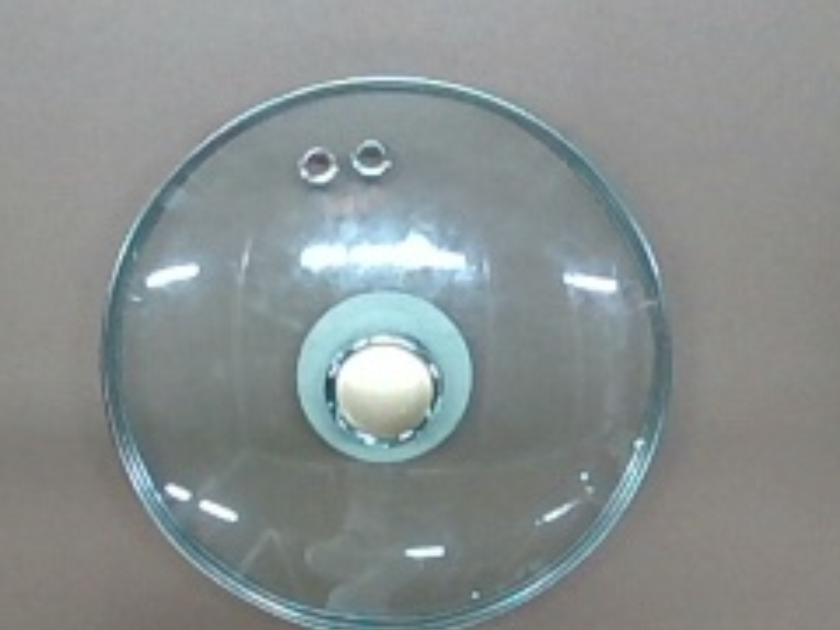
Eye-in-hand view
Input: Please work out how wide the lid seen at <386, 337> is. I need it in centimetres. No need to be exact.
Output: 24
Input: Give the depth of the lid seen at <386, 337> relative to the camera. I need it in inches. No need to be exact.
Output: 21
